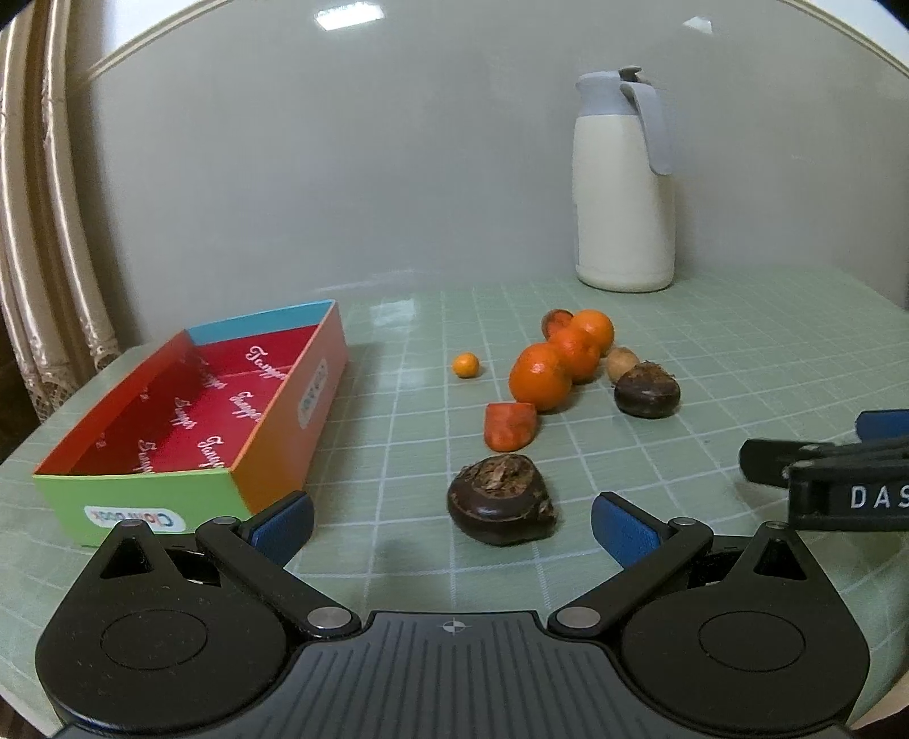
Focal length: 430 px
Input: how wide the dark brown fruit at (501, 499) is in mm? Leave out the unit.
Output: 43
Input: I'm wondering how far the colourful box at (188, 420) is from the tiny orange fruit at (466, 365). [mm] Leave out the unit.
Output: 242
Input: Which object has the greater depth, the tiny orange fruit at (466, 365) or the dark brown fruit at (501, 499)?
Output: tiny orange fruit
